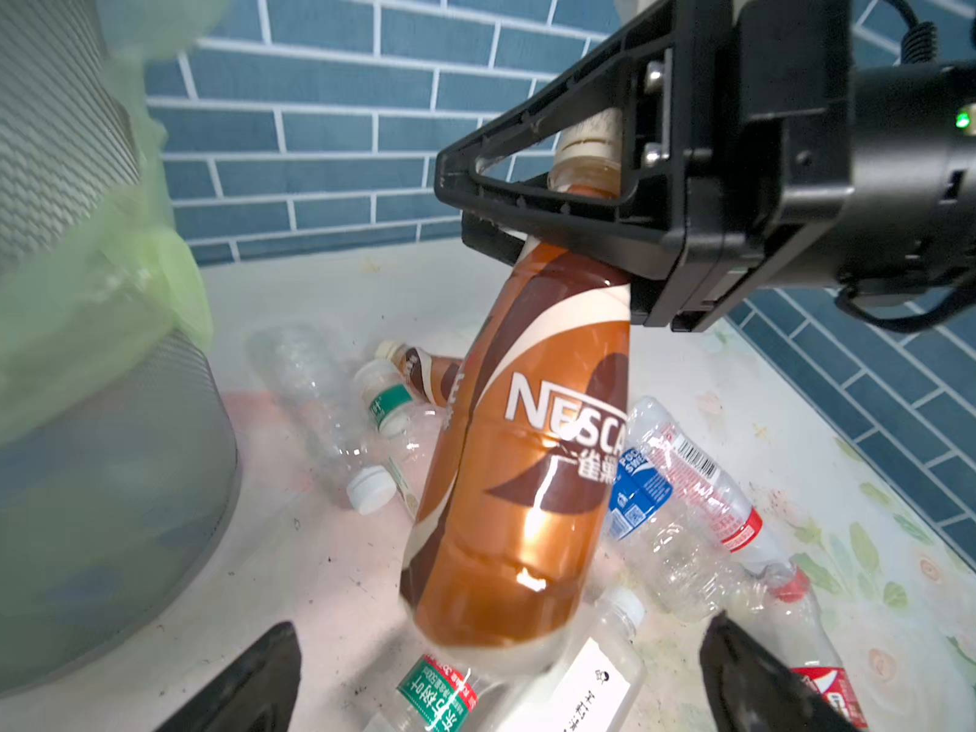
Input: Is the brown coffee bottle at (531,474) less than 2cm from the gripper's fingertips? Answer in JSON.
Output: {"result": false}
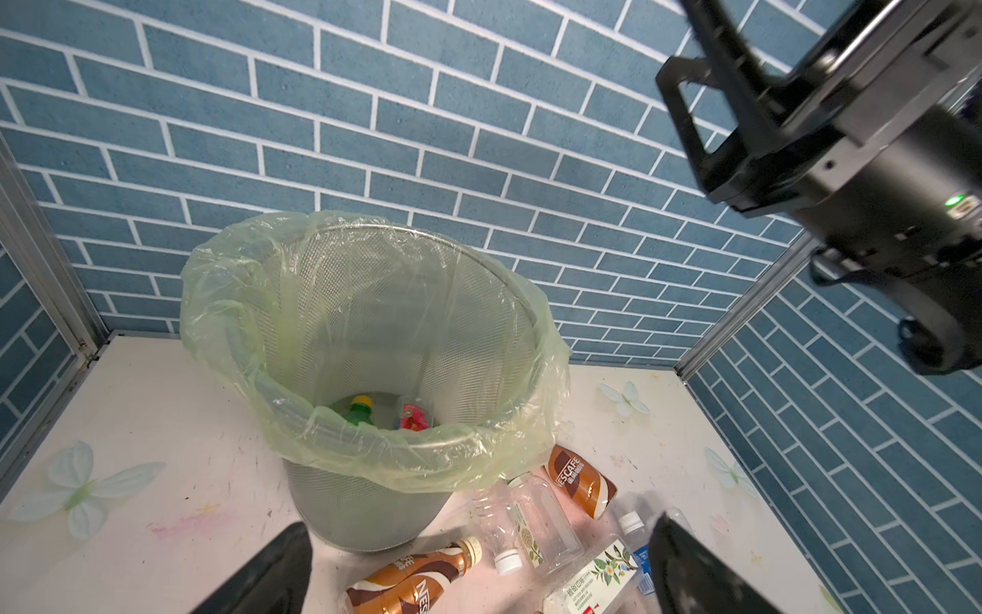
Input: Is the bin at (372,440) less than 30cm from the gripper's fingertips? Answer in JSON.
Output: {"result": true}
